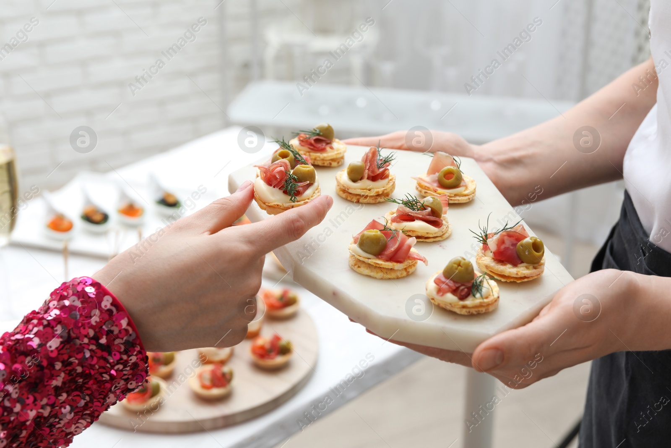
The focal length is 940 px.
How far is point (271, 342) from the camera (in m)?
0.89
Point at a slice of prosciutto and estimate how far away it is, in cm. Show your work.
Position in the image: (394, 244)
Edges: (364, 228), (428, 263)
Apparent span = √((428 - 364)² + (263 - 228)²) = 73 px
Real span ≈ 5.8 cm
Depth = focal length × real span / apparent span = 940 × 5.8 / 73 = 74.7 cm
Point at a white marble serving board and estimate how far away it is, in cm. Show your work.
Position in the image: (395, 296)
Edges: (229, 189), (551, 299)
Apparent span = √((551 - 229)² + (299 - 189)²) = 340 px
Real span ≈ 27.0 cm
Depth = focal length × real span / apparent span = 940 × 27.0 / 340 = 74.6 cm
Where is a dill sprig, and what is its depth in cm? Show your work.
Position in the image: (486, 230)
Edges: (474, 235), (521, 221)
Apparent span = √((521 - 474)² + (235 - 221)²) = 49 px
Real span ≈ 4.1 cm
Depth = focal length × real span / apparent span = 940 × 4.1 / 49 = 78.7 cm
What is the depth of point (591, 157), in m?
0.85
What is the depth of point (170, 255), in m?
0.70
